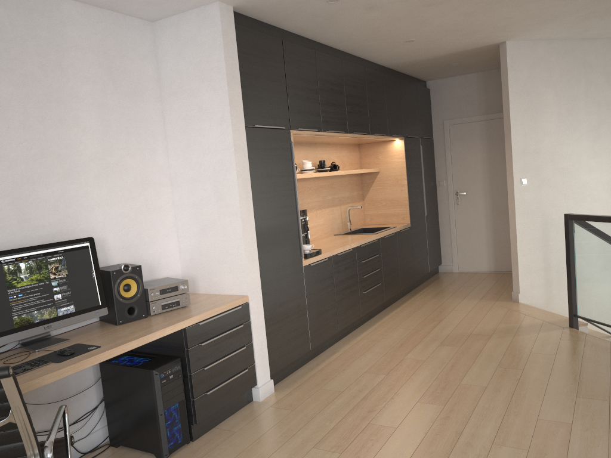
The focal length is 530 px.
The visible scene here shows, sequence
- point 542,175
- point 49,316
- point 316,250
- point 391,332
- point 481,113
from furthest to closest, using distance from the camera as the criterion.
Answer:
1. point 481,113
2. point 542,175
3. point 391,332
4. point 316,250
5. point 49,316

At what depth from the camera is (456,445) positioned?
2.86 m

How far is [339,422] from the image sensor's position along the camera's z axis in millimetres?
3252

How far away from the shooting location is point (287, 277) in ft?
13.3

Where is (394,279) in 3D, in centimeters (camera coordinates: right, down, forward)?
(100, 57, 596)

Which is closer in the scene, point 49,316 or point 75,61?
point 49,316

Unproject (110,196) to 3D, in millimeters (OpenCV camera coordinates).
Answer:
(-1244, -208, 3379)

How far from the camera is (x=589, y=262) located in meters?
4.37

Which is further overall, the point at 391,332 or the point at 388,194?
the point at 388,194

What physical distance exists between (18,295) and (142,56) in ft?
6.00

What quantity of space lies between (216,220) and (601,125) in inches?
175

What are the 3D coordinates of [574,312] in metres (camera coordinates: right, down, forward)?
(2.34, 0.72, 4.60)

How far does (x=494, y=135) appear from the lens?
23.0 ft

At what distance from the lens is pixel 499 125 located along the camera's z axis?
22.9 ft

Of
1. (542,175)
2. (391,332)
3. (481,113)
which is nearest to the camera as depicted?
(391,332)

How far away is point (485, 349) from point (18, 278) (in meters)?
3.40

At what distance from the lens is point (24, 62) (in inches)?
115

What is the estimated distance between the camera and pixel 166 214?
3.79 metres

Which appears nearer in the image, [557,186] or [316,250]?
[316,250]

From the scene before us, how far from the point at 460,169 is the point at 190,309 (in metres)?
5.05

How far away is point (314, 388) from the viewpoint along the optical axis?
3.81m

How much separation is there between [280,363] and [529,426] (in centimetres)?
173

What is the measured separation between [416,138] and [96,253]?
187 inches
